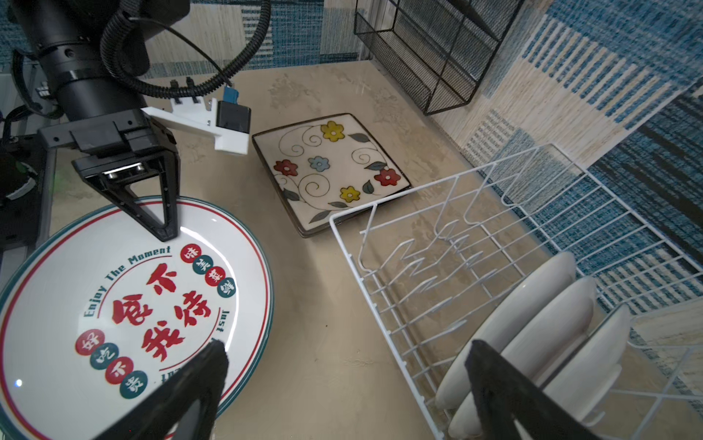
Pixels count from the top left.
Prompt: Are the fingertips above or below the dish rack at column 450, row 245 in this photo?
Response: Below

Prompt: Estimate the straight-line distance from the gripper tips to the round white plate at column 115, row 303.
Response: About 240 mm

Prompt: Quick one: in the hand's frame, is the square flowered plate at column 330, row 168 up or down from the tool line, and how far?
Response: 35 mm down

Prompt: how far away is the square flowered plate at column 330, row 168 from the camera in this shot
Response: About 439 mm

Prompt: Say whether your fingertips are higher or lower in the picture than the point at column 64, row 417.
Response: Higher

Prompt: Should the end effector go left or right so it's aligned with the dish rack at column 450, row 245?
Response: Right

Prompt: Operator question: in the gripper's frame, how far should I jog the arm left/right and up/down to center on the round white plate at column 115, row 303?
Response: 206 mm left, 72 mm down

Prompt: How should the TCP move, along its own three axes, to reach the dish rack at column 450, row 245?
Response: 178 mm right, 147 mm down, 309 mm forward

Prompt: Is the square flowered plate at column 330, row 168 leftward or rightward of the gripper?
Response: Left

